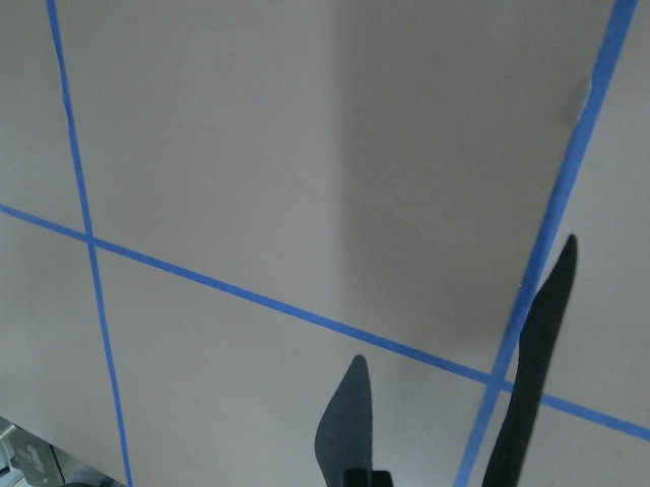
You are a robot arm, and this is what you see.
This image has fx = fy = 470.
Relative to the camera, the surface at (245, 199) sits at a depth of 38 centimetres.
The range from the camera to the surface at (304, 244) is 38 centimetres.
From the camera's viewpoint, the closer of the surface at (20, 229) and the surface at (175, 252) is the surface at (175, 252).
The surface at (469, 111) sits 29 centimetres from the camera.
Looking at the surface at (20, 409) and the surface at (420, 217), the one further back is the surface at (20, 409).
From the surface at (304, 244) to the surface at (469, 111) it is 16 centimetres.
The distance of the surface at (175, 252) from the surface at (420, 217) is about 24 centimetres.
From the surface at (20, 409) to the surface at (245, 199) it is 62 centimetres.
